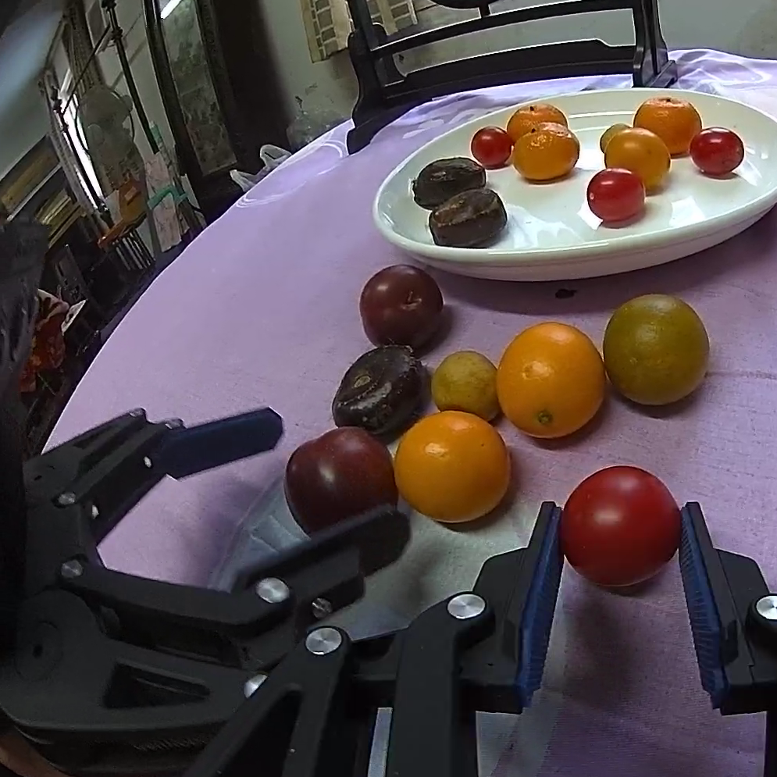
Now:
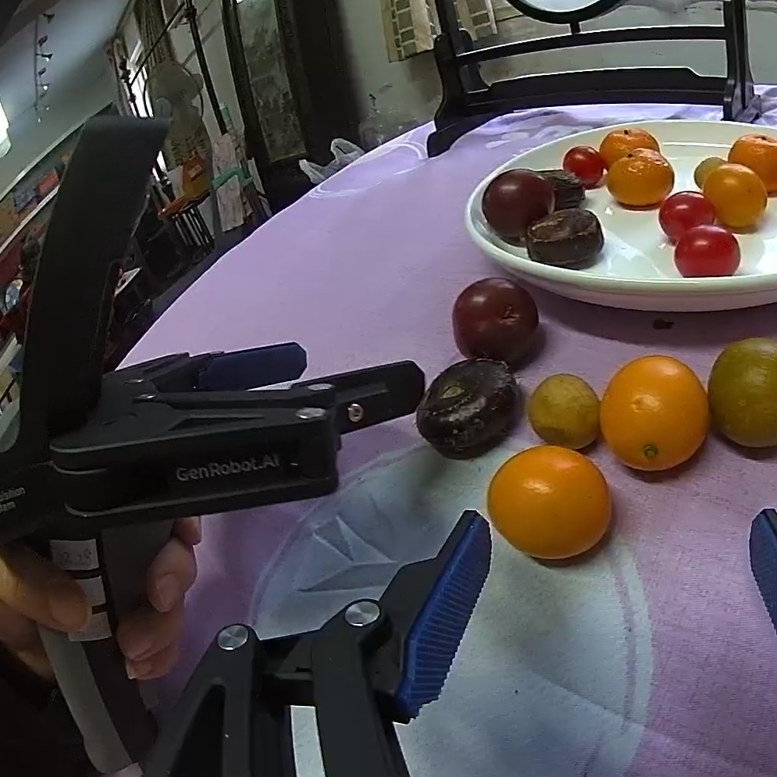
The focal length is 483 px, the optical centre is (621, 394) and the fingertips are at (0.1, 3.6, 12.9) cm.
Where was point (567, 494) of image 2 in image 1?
[463, 458]
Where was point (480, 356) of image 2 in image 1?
[387, 343]
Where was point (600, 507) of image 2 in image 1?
[499, 470]
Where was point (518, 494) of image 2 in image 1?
[419, 461]
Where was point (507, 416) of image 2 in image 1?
[414, 399]
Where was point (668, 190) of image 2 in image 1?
[573, 161]
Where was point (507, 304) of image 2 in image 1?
[410, 290]
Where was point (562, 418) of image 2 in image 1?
[461, 393]
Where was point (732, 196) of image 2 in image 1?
[632, 159]
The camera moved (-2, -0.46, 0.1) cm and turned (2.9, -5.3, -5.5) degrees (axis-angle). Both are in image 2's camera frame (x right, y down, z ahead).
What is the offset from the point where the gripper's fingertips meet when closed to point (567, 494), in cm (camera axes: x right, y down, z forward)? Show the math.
Same point in image 1: (463, 458)
Lens distortion: too large to triangulate
Estimated depth ~ 13.3 cm
Right of the camera = (x - centre x) * depth / focal length = (567 - 621) * 13.3 / 483 = -1.5 cm
Down from the camera = (y - centre y) * depth / focal length = (494 - 394) * 13.3 / 483 = 2.8 cm
Offset = (right, down, depth) - fingertips = (-1.5, 2.8, 13.3) - (0.1, 3.6, 12.9) = (-1.6, -0.8, 0.4) cm
Would closing now pinch that exact spot? maybe
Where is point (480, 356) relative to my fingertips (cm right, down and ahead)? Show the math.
Same point in image 1: (387, 343)
Lens distortion: too large to triangulate
Estimated depth ~ 19.6 cm
Right of the camera ~ -5.9 cm
Down from the camera ~ -1.6 cm
Offset = (right, down, depth) - fingertips = (-5.9, -1.6, 19.6) - (0.1, 3.6, 12.9) = (-6.0, -5.2, 6.7) cm
Would closing now pinch that exact spot? no
